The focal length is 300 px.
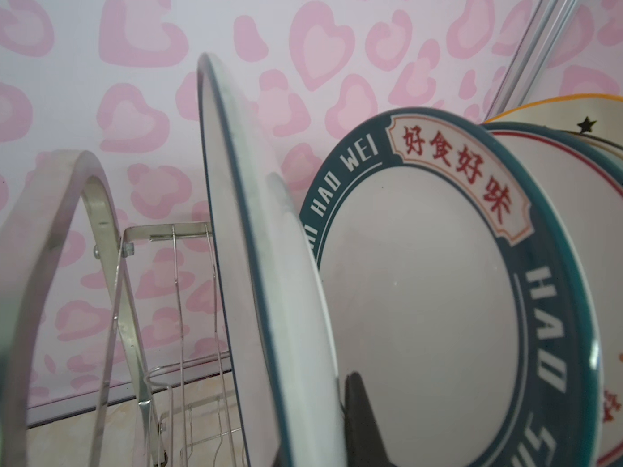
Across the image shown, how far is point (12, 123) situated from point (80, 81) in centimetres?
6.4

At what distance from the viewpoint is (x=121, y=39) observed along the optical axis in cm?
25.6

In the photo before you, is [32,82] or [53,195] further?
[32,82]

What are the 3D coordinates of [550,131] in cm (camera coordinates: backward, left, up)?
(-15.1, -12.7, 5.1)

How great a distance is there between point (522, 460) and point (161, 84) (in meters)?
0.34

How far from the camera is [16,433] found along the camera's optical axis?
7.5 centimetres

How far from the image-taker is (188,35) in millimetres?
269

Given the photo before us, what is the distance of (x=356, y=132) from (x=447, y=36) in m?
0.28

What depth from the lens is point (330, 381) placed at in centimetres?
7.8

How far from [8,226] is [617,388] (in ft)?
0.79

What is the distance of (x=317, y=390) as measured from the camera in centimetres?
7.0

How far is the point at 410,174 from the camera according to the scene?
0.15 m

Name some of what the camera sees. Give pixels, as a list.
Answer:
- teal lettered plate (436, 324)
- glossy white plate (236, 231)

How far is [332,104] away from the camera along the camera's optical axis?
1.148 feet

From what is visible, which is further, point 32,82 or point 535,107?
point 32,82

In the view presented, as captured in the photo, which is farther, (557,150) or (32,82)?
(32,82)

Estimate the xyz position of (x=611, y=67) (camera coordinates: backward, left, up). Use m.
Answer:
(-0.330, -0.355, 0.184)

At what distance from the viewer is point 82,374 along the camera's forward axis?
0.44 meters
